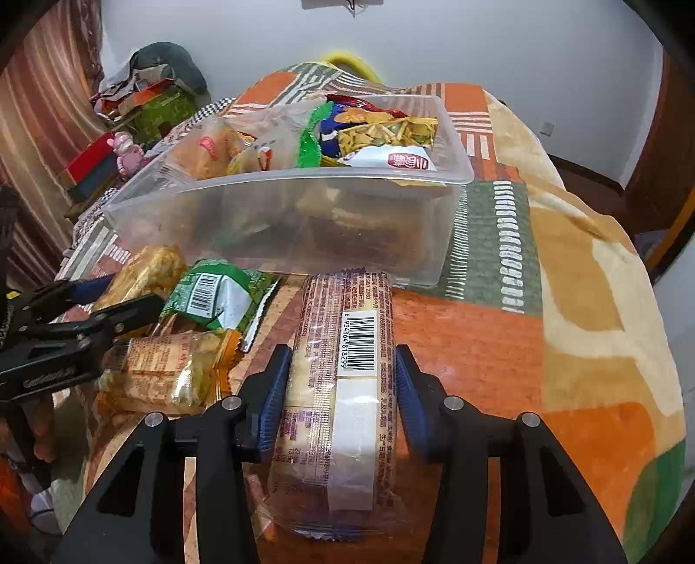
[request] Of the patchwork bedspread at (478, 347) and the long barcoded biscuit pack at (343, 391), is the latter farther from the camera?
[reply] no
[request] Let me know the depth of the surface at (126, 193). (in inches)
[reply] That's 6.5 inches.
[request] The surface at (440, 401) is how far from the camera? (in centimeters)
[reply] 7.7 centimeters or so.
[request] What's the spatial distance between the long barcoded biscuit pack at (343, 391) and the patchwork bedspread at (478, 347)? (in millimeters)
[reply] Close to 74 millimeters.
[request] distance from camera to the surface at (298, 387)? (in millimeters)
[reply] Close to 98 millimeters.
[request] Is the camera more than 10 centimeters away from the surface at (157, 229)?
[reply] yes
